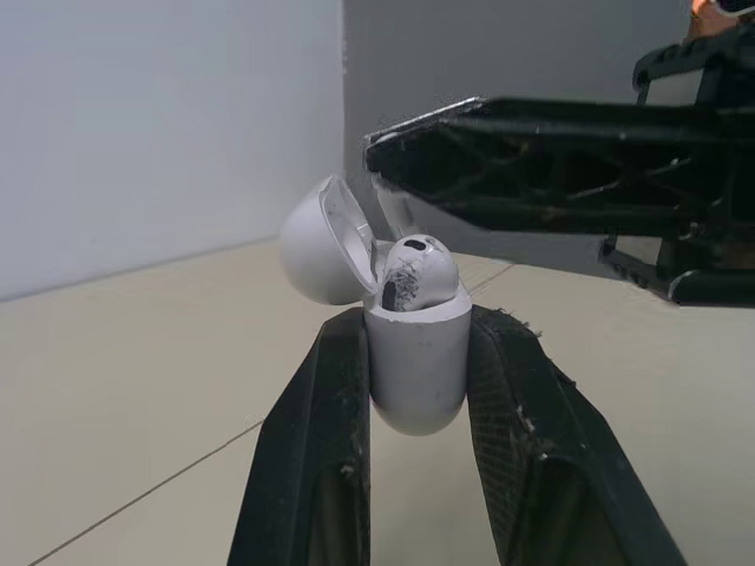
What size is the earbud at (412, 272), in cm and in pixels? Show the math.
True span ≈ 1.3 cm
Edges: (383, 272), (458, 272)
Span in the image = 458 − 383 = 75 px
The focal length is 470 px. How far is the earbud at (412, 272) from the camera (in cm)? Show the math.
Depth = focal length × true span ÷ span in the image = 470 × 1.3 ÷ 75 = 8.1 cm
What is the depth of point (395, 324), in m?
0.079
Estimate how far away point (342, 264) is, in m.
0.089
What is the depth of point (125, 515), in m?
0.228
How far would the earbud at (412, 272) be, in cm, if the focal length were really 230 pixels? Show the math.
Depth = focal length × true span ÷ span in the image = 230 × 1.3 ÷ 75 = 4.0 cm
